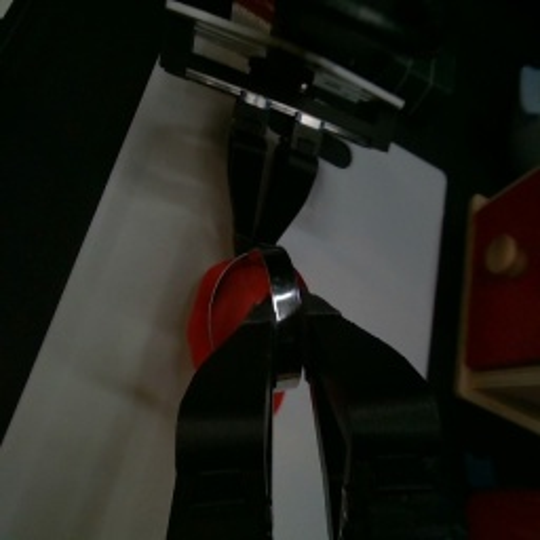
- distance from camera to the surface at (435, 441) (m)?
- 0.070 meters.
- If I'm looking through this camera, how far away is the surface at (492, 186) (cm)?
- 31.9 centimeters.
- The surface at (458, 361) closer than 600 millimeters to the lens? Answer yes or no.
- Yes.
